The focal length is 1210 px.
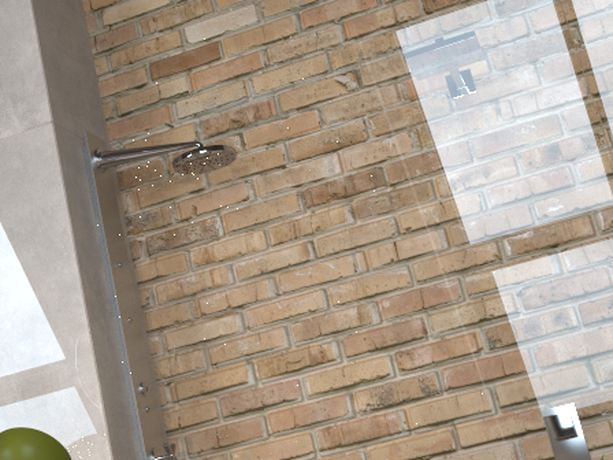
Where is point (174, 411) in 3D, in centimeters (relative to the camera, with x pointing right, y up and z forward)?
(-27, -37, 253)

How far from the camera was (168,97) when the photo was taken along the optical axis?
2.67 metres

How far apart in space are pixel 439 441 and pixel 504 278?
13.3 inches

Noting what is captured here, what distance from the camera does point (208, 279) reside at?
257 cm

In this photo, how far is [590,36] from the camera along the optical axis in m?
2.45

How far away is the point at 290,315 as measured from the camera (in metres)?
2.51

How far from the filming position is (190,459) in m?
2.51

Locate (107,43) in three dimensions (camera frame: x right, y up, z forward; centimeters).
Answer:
(-46, 43, 274)

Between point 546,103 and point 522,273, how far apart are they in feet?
1.13

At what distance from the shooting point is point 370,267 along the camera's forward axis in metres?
2.48

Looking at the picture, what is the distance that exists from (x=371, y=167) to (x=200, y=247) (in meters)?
0.40

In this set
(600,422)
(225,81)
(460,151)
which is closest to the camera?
(600,422)

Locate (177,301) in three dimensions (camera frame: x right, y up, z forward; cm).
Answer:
(-27, -15, 258)

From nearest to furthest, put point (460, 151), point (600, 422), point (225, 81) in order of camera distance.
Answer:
point (600, 422)
point (460, 151)
point (225, 81)

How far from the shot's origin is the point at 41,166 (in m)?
2.72

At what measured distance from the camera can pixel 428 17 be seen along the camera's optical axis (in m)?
2.55

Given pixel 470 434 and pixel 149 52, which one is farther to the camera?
pixel 149 52

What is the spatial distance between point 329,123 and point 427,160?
0.74 feet

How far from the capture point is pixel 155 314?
258 cm

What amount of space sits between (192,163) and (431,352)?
0.66 m

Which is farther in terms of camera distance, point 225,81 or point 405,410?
point 225,81

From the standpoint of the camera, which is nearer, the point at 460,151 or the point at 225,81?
the point at 460,151

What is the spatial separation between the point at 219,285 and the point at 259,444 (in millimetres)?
335
